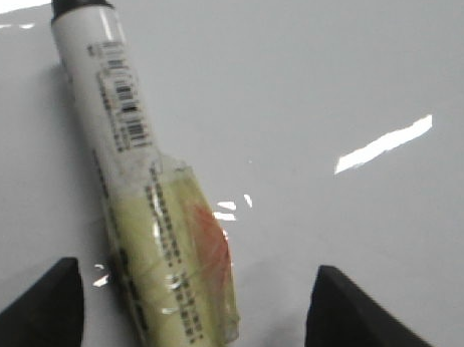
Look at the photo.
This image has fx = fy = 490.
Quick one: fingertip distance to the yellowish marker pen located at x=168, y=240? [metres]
0.018 metres.
